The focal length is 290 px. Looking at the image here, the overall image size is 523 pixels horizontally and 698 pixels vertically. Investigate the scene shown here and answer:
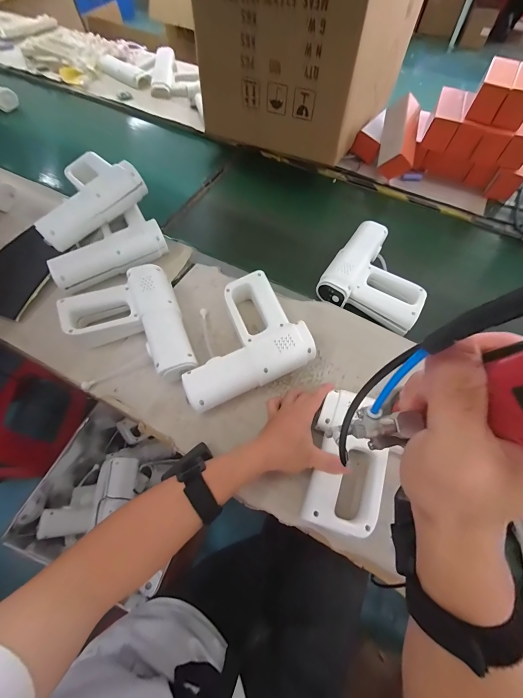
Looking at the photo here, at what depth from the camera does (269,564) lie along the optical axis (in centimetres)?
53.6

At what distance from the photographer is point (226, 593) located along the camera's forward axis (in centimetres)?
52.5

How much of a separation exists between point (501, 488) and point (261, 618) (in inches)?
20.38

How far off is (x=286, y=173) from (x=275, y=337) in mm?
521

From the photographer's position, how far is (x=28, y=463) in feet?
3.287

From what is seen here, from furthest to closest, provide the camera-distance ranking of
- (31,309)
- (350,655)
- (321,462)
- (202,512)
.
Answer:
(31,309) → (350,655) → (321,462) → (202,512)

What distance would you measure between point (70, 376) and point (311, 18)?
776mm

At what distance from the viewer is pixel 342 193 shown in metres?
0.774

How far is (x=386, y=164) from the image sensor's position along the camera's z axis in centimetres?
70.9

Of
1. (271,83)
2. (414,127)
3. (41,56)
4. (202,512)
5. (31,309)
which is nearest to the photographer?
(202,512)

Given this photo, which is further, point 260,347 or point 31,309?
point 31,309

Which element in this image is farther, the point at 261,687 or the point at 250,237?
the point at 250,237

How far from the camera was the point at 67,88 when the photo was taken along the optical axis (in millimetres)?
1017

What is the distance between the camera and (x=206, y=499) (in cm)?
34.5

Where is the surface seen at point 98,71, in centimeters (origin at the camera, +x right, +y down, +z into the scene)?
(-56.8, -97.0, 102.1)

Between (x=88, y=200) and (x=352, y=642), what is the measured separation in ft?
2.836

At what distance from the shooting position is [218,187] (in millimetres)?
757

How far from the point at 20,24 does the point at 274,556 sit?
2.026m

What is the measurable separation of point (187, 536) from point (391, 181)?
86.8 cm

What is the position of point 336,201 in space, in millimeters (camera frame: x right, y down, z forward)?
(201, -396, 786)

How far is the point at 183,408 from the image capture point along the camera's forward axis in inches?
18.22

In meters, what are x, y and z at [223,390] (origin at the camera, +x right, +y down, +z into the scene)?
(-0.057, 0.062, 0.434)

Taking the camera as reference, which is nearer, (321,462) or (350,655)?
(321,462)
